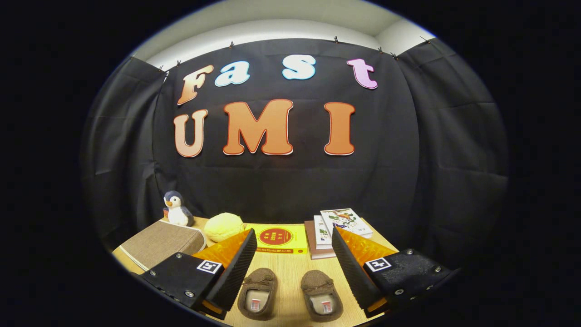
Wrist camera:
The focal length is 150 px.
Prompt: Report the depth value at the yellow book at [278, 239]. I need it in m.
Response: 0.505 m

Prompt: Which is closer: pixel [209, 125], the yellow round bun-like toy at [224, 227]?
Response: the yellow round bun-like toy at [224, 227]

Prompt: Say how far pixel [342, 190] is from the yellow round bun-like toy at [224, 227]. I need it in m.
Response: 0.602 m

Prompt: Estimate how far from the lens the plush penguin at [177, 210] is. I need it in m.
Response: 0.521 m

